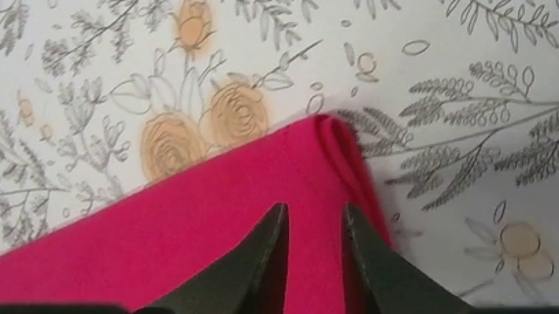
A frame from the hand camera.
Question: distance left right from fingers to the cloth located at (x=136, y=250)? Give it in cm. Roughly is fine. Say it as you would aloud.
Answer: Eight centimetres left

Question: Estimate the distance between the camera and the cloth. Give it in cm. Roughly is fine. Say it as you would aloud.
Answer: Twenty-four centimetres

